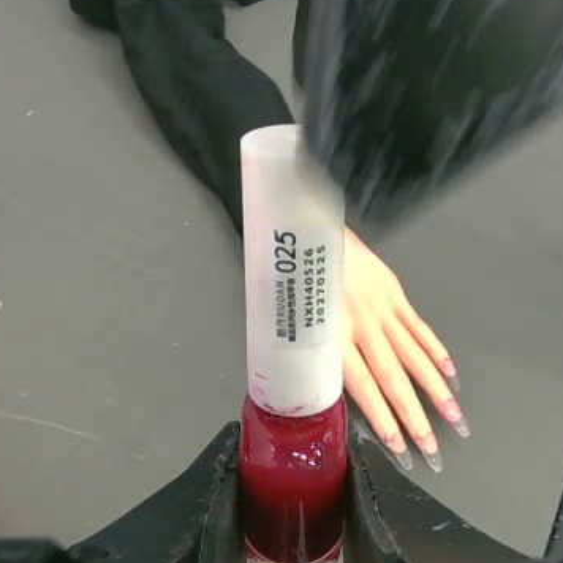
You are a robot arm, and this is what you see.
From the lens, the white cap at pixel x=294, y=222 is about 8 centimetres away.
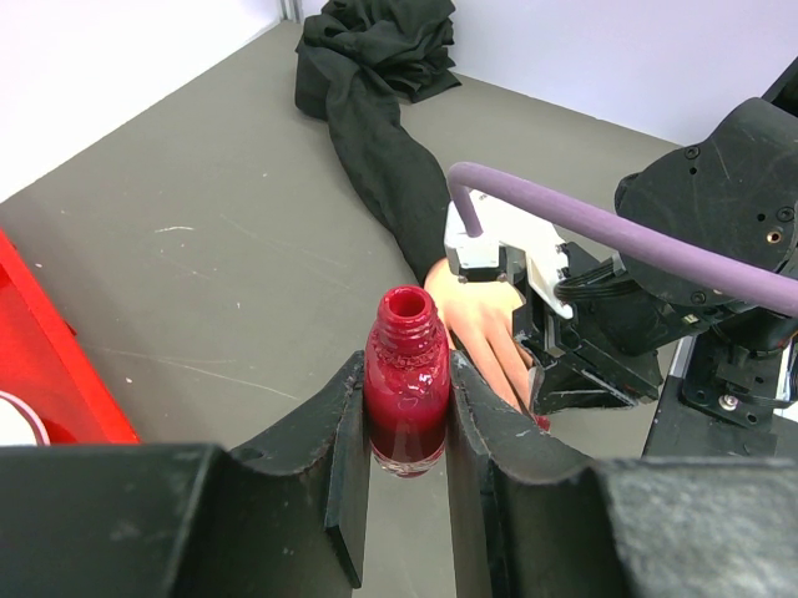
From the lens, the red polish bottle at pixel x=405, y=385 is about 10 centimetres away.
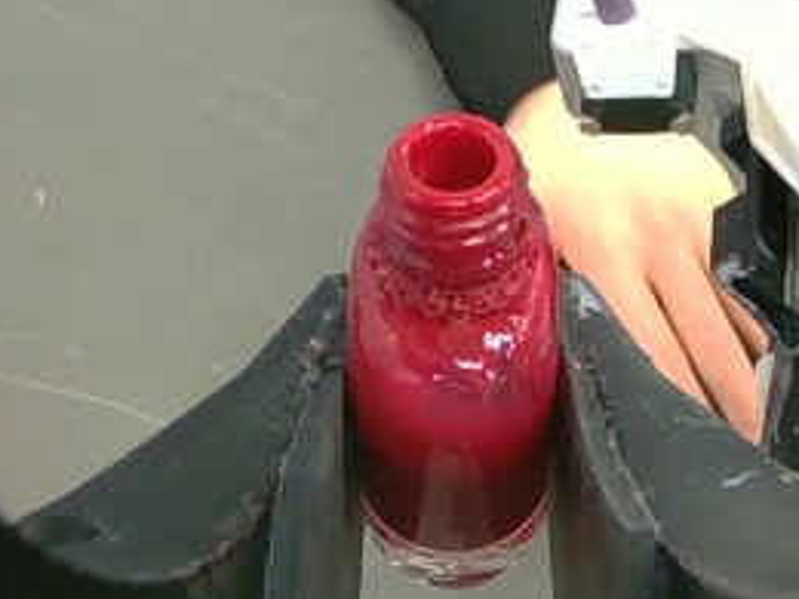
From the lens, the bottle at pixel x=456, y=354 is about 10 centimetres away.
